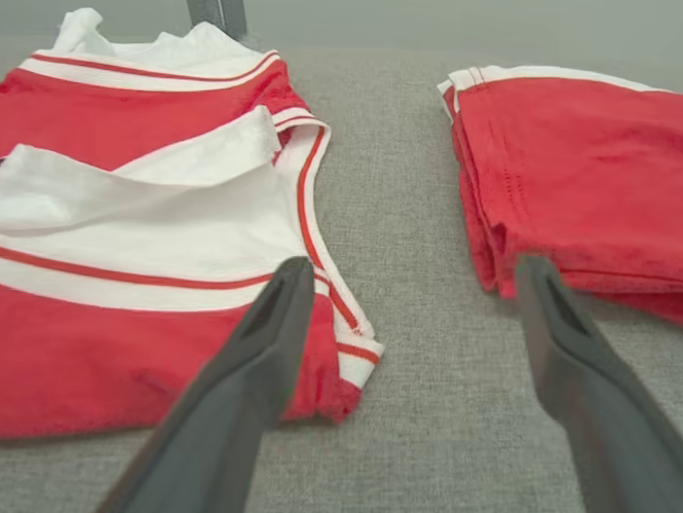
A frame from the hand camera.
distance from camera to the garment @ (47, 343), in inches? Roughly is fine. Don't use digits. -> Seven inches
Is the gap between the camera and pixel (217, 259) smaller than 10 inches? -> Yep
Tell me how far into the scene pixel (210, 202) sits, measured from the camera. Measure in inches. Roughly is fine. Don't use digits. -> Eight inches
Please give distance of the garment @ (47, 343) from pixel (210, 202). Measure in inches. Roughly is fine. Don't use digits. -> Three inches
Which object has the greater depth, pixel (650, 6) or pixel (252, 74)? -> Pixel (650, 6)
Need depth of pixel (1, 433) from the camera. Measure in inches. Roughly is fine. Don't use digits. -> Seven inches
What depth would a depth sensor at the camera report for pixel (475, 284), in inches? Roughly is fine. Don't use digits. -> Eight inches
